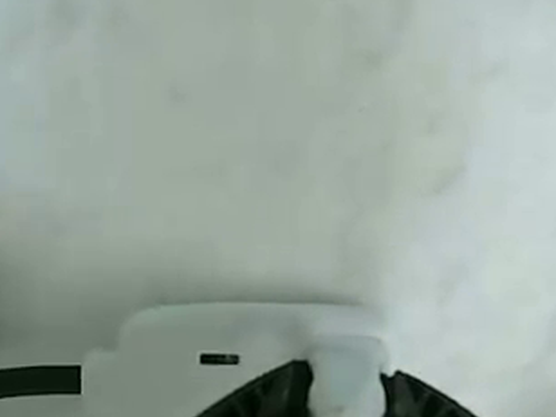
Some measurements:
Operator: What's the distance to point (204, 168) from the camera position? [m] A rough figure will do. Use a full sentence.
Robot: Point (204, 168) has a depth from the camera of 0.15 m.
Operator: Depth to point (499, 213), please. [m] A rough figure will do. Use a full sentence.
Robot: The depth of point (499, 213) is 0.15 m.
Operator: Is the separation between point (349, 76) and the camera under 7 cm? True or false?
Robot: False.
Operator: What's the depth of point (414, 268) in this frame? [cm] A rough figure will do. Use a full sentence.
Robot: The camera is separated from point (414, 268) by 15 cm.
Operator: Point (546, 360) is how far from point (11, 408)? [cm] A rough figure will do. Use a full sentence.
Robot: In the real scene, point (11, 408) and point (546, 360) are separated by 10 cm, point to point.
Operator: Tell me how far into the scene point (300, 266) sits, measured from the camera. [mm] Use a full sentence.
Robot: Point (300, 266) has a depth from the camera of 153 mm.
